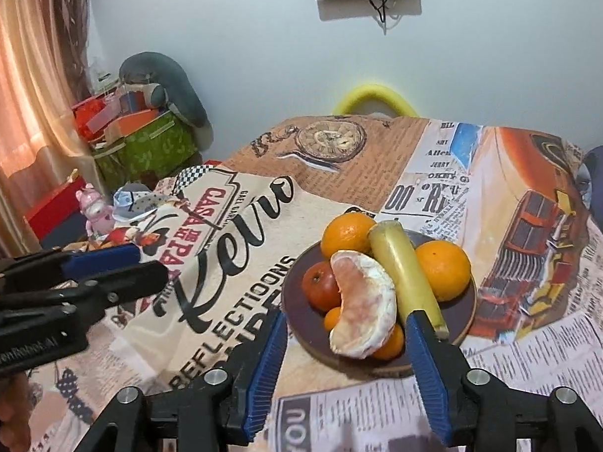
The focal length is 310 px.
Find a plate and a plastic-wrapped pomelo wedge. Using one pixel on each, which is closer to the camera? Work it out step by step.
Plate: pixel (304, 319), depth ≈ 28.2 cm
Plastic-wrapped pomelo wedge: pixel (368, 315), depth ≈ 22.3 cm
Depths: 22.3 < 28.2
Closer to the camera: plastic-wrapped pomelo wedge
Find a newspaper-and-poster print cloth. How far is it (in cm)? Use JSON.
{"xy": [558, 317], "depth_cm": 24.5}
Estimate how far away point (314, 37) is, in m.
1.08
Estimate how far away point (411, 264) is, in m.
0.26
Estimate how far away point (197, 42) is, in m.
1.16
